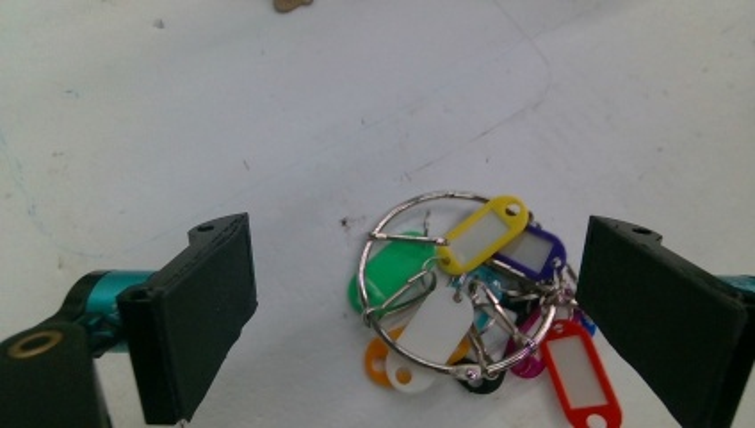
Splitting the image down the middle and listing items per half, on which half's list, right or left, does the red tag @ (588, 400) not appear?
Answer: Left.
If you swept your eyes down from the top edge of the picture, which of the yellow tag @ (494, 225) or the red tag @ (588, 400) would you come to first?
Answer: The yellow tag.
